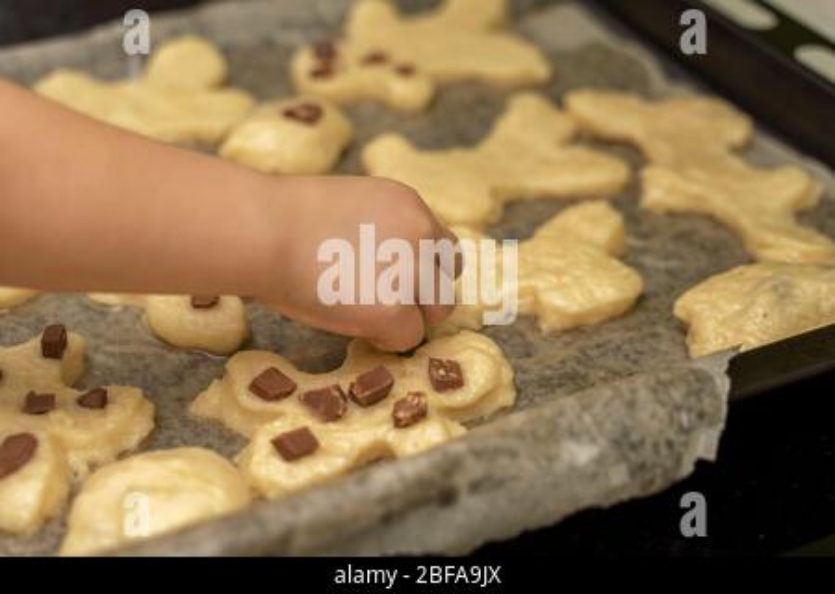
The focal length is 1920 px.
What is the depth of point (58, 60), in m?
0.711
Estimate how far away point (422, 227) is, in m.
0.544
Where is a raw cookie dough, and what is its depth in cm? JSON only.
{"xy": [359, 361], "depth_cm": 55.4}
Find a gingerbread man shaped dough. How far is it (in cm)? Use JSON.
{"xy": [355, 407], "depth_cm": 53.5}
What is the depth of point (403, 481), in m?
0.454
